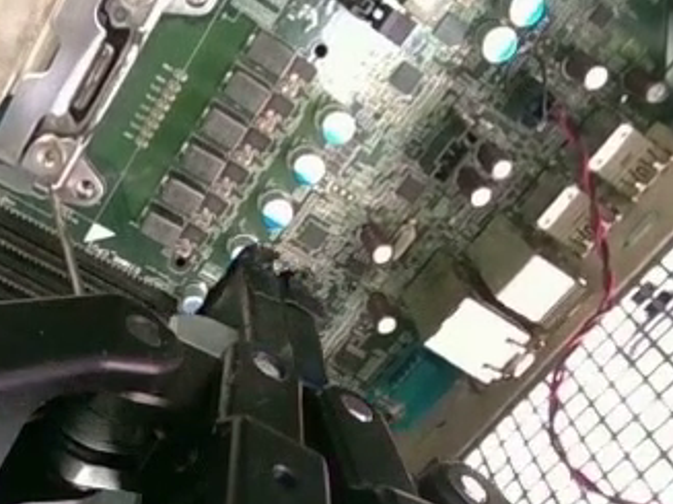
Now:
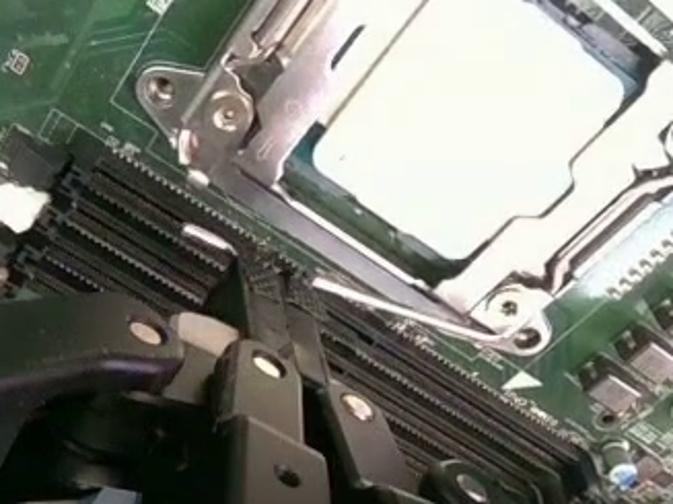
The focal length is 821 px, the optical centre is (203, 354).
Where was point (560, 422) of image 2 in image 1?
[143, 270]
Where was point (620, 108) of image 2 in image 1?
out of view
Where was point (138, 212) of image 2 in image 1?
out of view
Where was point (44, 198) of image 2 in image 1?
out of view
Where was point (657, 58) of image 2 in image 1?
out of view
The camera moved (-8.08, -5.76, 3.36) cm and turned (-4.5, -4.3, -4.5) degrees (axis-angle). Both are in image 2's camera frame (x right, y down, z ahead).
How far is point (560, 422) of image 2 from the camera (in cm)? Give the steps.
In image 1: (143, 270)
Lens distortion: small
With the camera's turn undone = (143, 270) rotated by (4.5, 4.3, 4.5) degrees = (214, 202)
Parallax in x = 214 - 560 = -346 px
Pixels from centre = 214 - 203 = 11 px
Depth = (focal length × move right - pixels from centre × move ahead) / parallax = (821 × (-8.08) - 11 × 3.36) / (-346) = (-6633.68 - 36.96) / (-346) = -6670.64 / (-346) = 19.3 cm
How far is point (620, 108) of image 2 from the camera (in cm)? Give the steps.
In image 1: out of view, so can't triangulate
Depth by eye ≈ 14.0 cm
